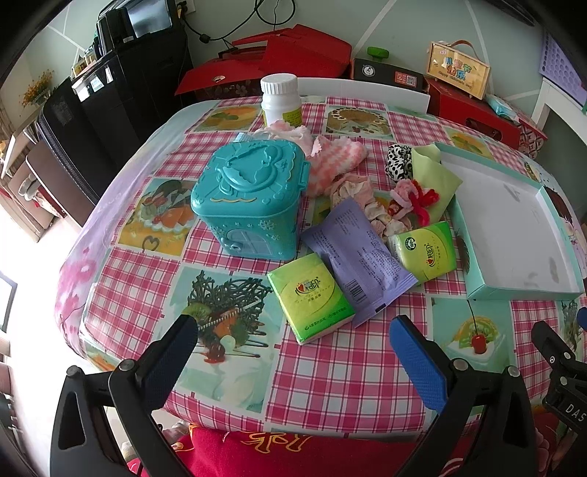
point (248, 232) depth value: 23.7 centimeters
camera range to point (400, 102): 54.3 centimeters
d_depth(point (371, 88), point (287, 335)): 28.2 centimeters
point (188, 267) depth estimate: 30.7 centimeters
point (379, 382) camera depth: 21.2 centimeters
